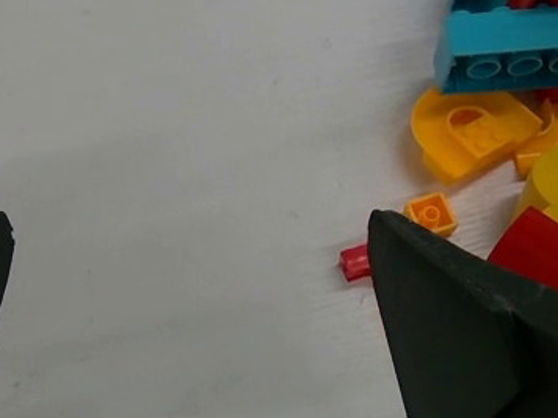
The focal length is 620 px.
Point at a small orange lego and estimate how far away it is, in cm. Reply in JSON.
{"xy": [431, 212], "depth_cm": 25.2}
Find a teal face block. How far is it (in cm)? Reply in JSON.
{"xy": [502, 47], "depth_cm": 23.4}
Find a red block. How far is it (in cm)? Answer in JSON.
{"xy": [536, 249], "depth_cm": 19.4}
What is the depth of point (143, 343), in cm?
25.6
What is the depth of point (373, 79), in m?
0.29
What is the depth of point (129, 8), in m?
0.33
